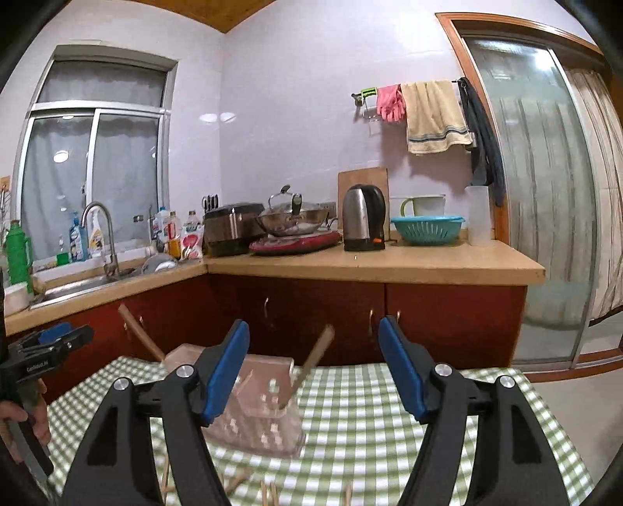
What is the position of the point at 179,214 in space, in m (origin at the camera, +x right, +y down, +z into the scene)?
(-0.779, -0.282, 1.221)

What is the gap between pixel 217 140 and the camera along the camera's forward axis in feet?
5.120

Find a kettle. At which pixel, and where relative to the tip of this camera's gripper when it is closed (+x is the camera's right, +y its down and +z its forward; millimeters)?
[364, 218], offset (171, -185, 651)

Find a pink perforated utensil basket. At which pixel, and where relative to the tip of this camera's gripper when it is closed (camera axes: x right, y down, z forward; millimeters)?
(265, 413), offset (-56, 136, 103)

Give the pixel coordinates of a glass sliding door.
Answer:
(545, 195)

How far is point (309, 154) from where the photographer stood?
48.26 inches

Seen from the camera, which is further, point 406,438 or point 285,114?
point 285,114

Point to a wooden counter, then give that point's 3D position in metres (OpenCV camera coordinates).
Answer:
(389, 265), at (0.187, 0.006, 0.564)

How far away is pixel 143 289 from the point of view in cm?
67.9

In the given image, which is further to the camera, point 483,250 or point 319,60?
point 319,60

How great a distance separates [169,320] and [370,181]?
3.455 ft

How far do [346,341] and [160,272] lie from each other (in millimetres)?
735

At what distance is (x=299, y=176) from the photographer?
4.208 feet

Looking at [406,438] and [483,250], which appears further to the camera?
[483,250]

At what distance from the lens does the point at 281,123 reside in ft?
4.168

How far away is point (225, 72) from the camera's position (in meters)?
1.439

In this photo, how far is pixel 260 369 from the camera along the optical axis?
0.931 feet

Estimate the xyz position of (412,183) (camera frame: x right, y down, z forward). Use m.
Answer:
(0.454, -0.365, 0.987)

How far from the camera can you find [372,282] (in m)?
0.590

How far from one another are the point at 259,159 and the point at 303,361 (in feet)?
4.007

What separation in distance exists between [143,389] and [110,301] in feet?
2.566
